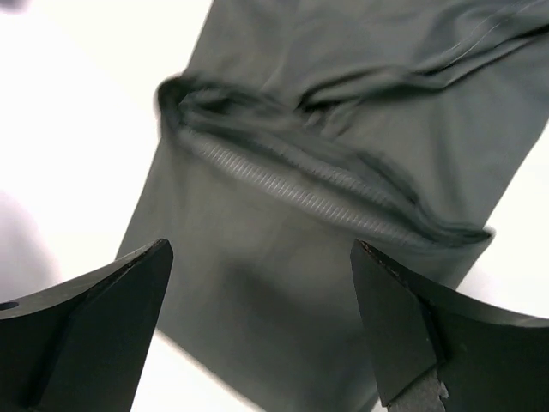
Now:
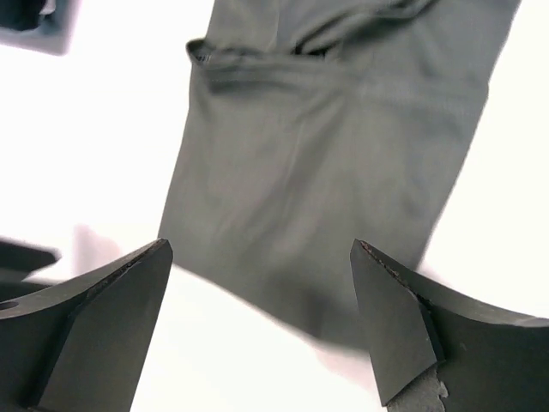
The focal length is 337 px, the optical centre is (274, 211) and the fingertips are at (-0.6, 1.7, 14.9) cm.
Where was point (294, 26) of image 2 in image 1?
[308, 68]
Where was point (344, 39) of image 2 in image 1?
[363, 96]
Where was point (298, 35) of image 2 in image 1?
[313, 81]
